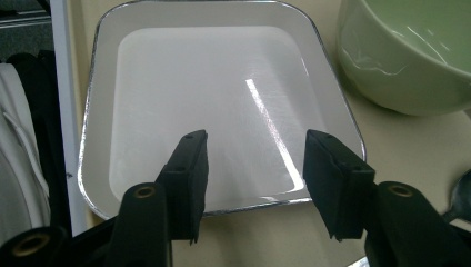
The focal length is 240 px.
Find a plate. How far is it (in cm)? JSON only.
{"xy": [206, 95], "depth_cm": 16.5}
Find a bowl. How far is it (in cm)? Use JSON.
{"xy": [410, 55], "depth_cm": 11.2}
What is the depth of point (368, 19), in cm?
12.4
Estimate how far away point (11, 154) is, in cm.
19.3
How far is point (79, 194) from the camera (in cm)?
12.5
